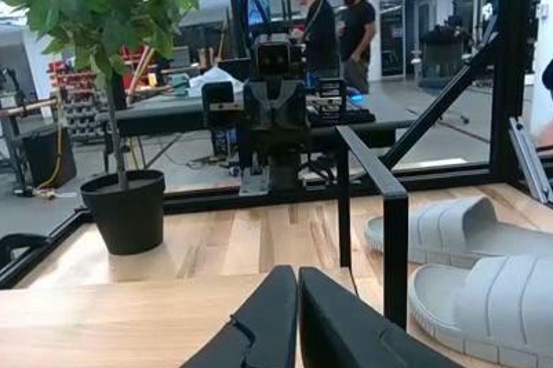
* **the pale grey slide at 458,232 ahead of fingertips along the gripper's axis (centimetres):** 33.3
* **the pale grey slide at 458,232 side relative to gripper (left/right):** right
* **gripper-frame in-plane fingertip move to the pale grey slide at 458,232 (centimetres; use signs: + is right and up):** [20.1, -12.8]
